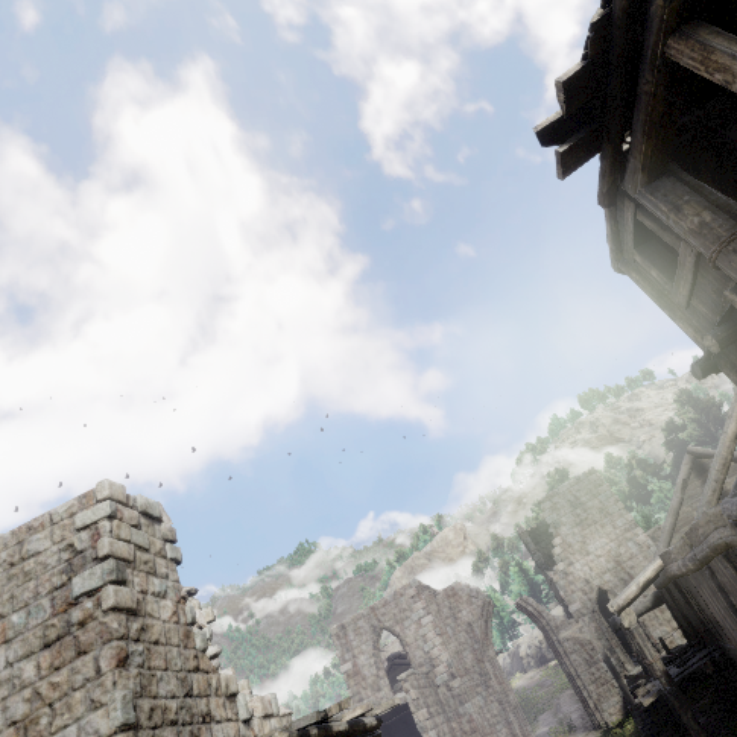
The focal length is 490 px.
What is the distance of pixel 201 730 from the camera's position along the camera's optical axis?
8925mm

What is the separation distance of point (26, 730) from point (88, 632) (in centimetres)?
131

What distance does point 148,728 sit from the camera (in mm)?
7854

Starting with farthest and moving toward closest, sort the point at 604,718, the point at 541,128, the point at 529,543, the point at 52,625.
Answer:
the point at 529,543, the point at 604,718, the point at 52,625, the point at 541,128

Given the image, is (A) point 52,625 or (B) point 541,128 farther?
(A) point 52,625

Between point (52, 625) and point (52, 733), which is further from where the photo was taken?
point (52, 625)

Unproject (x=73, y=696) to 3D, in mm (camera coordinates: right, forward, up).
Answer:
(-4246, 7808, -4793)

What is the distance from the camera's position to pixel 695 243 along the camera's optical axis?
621 cm

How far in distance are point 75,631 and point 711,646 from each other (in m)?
18.6

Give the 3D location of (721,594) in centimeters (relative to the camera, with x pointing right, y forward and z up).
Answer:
(902, 1173, -574)

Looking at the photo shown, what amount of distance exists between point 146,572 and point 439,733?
20.7 m

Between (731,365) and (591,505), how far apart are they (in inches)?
966

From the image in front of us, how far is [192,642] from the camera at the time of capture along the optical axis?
9889mm

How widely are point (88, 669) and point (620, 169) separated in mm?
11089

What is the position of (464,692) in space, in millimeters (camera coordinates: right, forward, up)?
(5297, 26162, -17165)

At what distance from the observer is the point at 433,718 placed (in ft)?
78.0

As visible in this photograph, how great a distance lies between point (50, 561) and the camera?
9189mm

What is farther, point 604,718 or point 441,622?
point 441,622

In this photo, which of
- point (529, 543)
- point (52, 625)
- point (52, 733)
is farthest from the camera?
point (529, 543)

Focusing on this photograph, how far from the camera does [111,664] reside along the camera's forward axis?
789 cm

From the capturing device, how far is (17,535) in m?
9.69

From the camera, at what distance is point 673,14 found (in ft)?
15.6

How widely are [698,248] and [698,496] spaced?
19237mm
